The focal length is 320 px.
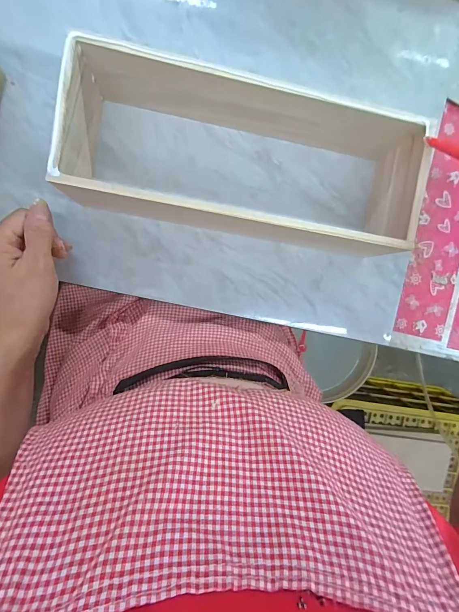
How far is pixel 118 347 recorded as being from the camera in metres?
0.382

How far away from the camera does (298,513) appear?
0.563 ft

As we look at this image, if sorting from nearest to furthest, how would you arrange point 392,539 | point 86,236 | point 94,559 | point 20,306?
point 94,559 < point 392,539 < point 20,306 < point 86,236

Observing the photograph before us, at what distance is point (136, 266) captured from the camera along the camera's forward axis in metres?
0.370

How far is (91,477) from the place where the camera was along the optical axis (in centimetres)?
16.9

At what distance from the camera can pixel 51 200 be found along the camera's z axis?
14.07 inches

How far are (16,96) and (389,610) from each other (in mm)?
507

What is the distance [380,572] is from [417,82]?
48.5 centimetres

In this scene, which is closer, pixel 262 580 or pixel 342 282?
pixel 262 580

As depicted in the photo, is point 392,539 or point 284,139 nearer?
point 392,539

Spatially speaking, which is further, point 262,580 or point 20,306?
point 20,306

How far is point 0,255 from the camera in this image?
0.279 m

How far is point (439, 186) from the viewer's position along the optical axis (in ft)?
1.368

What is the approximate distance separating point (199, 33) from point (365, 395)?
2.900 feet

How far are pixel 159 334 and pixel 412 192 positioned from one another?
1.005 feet

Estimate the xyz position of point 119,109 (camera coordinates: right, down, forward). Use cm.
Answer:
(-12.2, -21.6, 35.4)

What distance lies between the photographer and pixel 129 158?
360 millimetres

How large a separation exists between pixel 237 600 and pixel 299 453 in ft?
0.247

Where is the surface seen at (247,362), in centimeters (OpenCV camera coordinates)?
(2.1, 6.6, 37.6)

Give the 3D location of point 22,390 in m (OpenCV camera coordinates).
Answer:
(-0.192, 0.079, 0.299)

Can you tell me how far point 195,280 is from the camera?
38.1 cm

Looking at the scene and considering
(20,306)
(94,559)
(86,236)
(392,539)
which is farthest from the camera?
(86,236)

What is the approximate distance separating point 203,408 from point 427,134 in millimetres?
322
